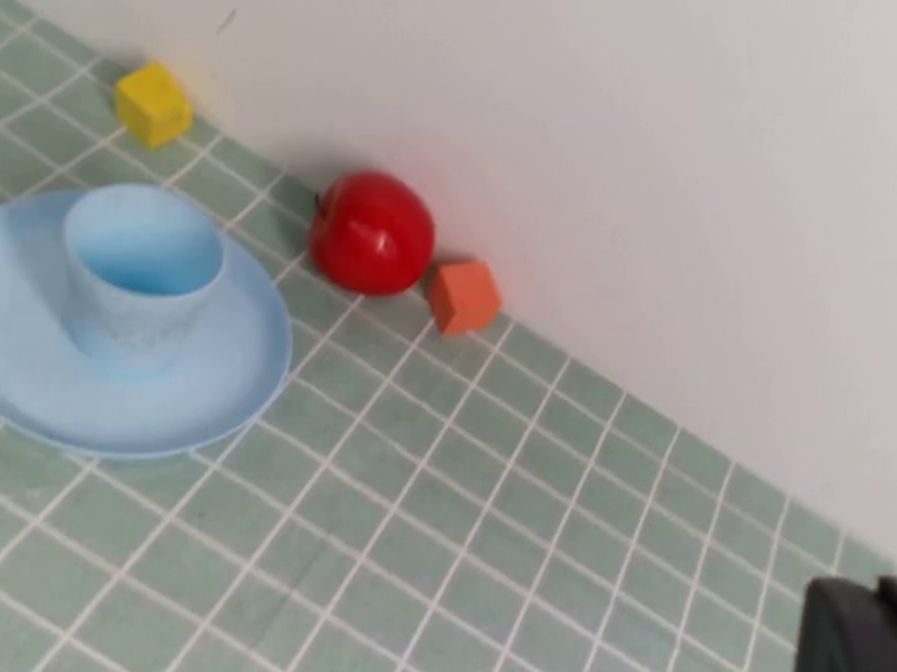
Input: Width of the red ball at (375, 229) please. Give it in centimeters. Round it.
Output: 8 cm
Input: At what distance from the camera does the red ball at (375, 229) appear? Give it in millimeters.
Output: 600 mm
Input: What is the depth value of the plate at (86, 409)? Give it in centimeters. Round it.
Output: 51 cm
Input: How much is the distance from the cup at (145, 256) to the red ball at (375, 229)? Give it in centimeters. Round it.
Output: 14 cm
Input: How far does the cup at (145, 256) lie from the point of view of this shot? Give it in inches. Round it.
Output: 21 in
